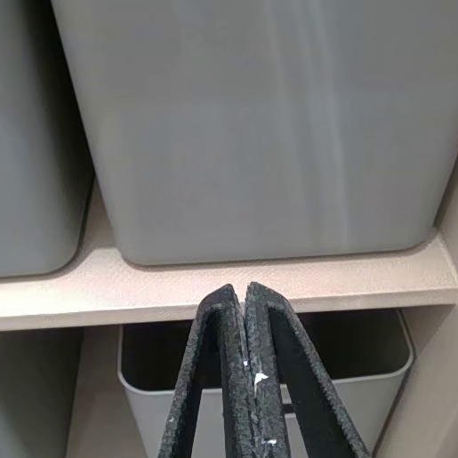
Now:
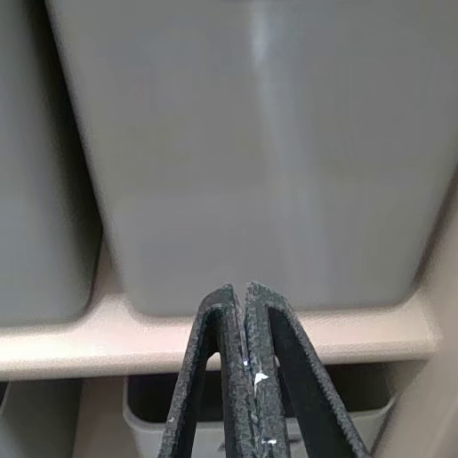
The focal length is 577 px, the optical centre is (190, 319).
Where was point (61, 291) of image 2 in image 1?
[46, 240]
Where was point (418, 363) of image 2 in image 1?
[438, 316]
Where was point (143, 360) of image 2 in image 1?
[140, 313]
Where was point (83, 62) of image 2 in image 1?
out of view
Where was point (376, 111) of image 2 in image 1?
[397, 6]
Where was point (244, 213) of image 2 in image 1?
[247, 138]
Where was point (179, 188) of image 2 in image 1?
[174, 105]
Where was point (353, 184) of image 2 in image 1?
[369, 100]
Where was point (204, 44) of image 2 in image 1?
out of view
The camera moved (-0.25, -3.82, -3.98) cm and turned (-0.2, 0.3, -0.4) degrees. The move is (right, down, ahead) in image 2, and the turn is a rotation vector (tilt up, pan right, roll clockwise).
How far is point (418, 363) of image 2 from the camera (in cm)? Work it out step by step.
Match in image 1: (438, 316)
Lens distortion: small
With the camera's turn undone = (438, 316) rotated by (0.2, -0.3, 0.4) degrees = (434, 316)
Parallax in y = 316 − 363 = -47 px
Pixels from centre = 316 − 319 = -3 px
Depth = (focal length × move down − pixels from centre × move ahead) ÷ parallax = (577 × (-3.82) − (-3) × (-3.98)) ÷ (-47) = (-2204.14 − 11.94) ÷ (-47) = -2216.08 ÷ (-47) = 47.2 cm
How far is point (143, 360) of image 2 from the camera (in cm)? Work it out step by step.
Match in image 1: (140, 313)
Lens distortion: small
With the camera's turn undone = (140, 313) rotated by (0.2, -0.3, 0.4) degrees = (137, 311)
Parallax in y = 311 − 360 = -49 px
Pixels from centre = 311 − 319 = -8 px
Depth = (focal length × move down − pixels from centre × move ahead) ÷ parallax = (577 × (-3.82) − (-8) × (-3.98)) ÷ (-49) = (-2204.14 − 31.84) ÷ (-49) = -2235.98 ÷ (-49) = 45.6 cm
